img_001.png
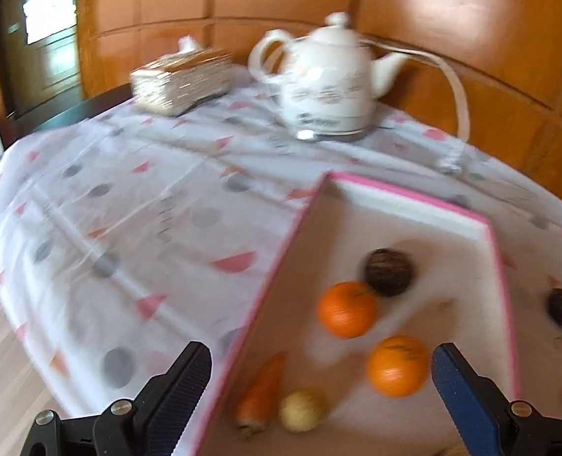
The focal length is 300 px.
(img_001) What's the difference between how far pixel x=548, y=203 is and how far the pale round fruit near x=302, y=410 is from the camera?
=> Around 21.8 centimeters.
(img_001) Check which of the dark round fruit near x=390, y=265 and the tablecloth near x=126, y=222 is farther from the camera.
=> The tablecloth.
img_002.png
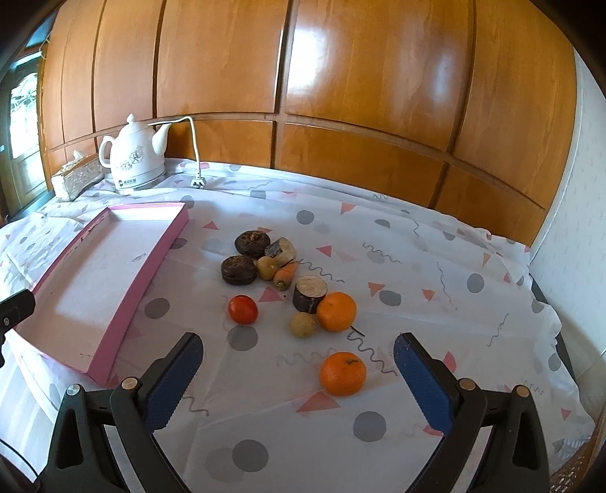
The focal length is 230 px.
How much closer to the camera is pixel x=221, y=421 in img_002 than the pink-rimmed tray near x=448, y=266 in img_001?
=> 10.9 centimeters.
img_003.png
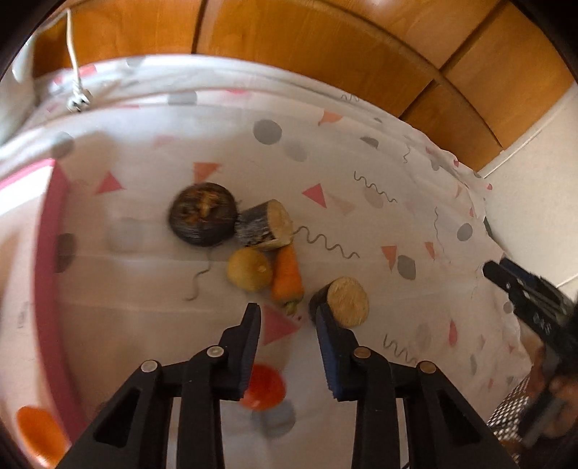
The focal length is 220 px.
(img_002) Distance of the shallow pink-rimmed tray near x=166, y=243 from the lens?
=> Around 28.9 centimeters.
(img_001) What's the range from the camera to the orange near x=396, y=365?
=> Around 15.6 centimeters.
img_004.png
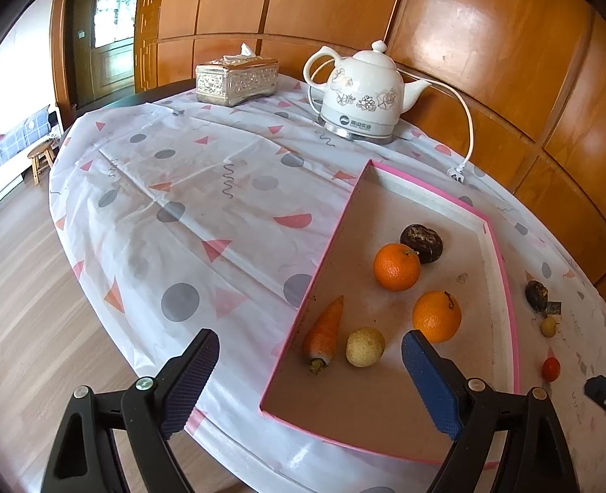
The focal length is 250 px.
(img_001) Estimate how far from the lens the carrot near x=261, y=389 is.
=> Around 15.9 centimeters.
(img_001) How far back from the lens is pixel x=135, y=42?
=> Around 83.3 centimeters.
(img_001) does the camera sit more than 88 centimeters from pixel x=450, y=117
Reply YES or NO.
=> NO.
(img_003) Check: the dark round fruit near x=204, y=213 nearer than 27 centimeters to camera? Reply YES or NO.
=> YES.
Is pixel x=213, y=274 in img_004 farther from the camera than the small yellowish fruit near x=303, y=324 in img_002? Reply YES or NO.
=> NO.
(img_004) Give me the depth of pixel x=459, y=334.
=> Around 18.3 centimeters.
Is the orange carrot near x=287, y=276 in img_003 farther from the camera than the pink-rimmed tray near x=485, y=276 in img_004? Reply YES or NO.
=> NO.
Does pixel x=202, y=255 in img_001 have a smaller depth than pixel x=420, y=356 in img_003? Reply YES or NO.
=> NO.
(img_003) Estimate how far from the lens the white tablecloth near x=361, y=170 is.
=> Around 25.1 centimeters.
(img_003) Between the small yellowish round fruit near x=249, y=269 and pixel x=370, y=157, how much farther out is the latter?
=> Around 12.1 centimeters.
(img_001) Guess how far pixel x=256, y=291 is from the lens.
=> Around 23.6 centimeters.
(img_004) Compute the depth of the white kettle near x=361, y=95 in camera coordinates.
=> Around 36.3 centimeters.
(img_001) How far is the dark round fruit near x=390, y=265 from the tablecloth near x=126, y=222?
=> Around 26.4 centimeters.
